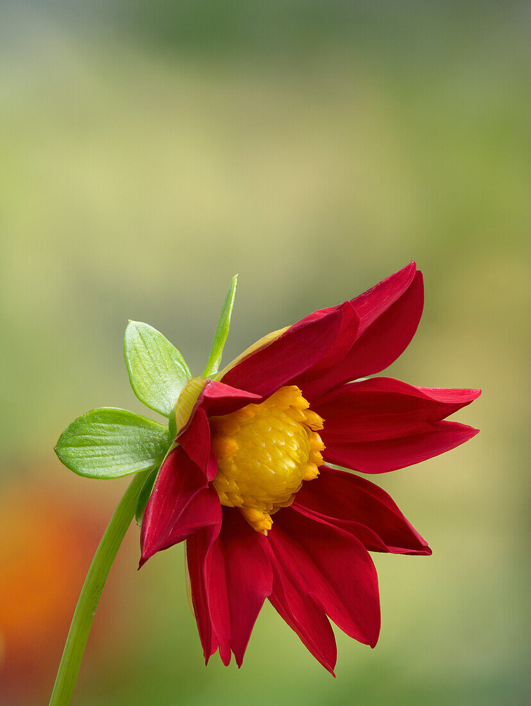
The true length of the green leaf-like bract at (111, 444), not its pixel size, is 17mm.
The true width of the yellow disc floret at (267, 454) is 20mm.
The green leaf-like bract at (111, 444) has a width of 10mm.
